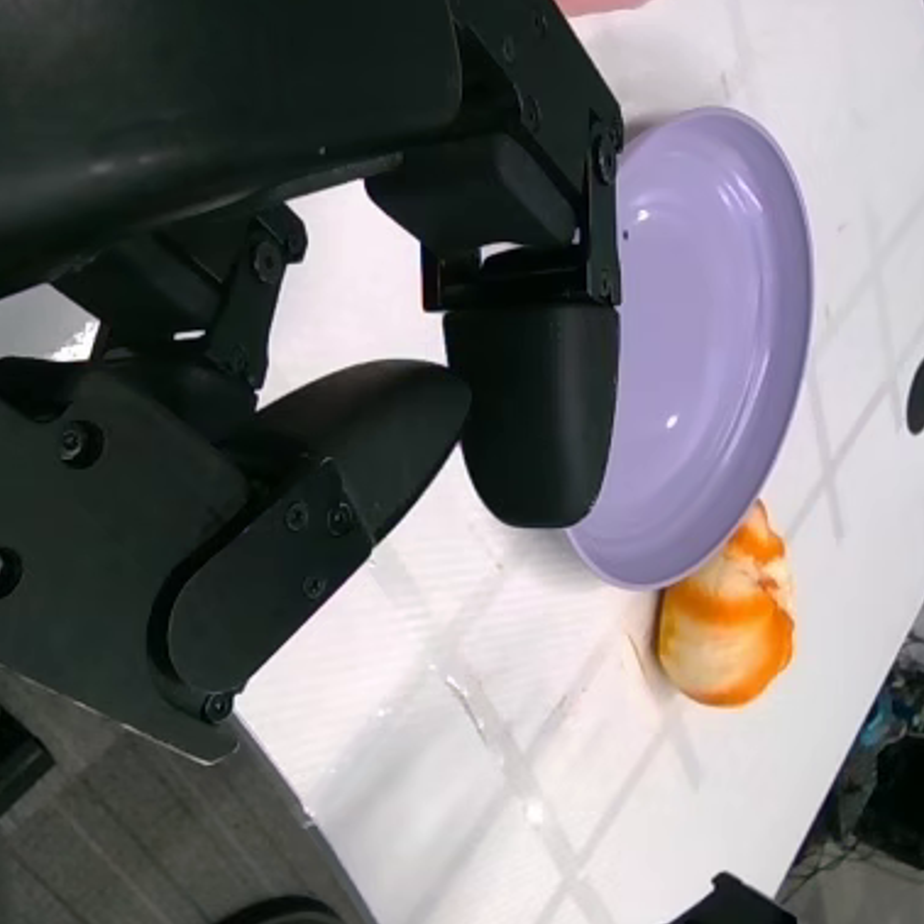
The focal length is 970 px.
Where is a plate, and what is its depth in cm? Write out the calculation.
Position in the image: (712, 216)
Endpoints: (670, 583), (733, 111)
Apparent size = √((733 - 670)² + (583 - 111)²) = 476 px
True size ≈ 20.2 cm
Distance from the camera = focal length · true size / apparent size = 970 · 20.2 / 476 = 41.2 cm
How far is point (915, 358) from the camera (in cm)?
65.3
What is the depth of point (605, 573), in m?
0.39
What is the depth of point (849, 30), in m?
0.49
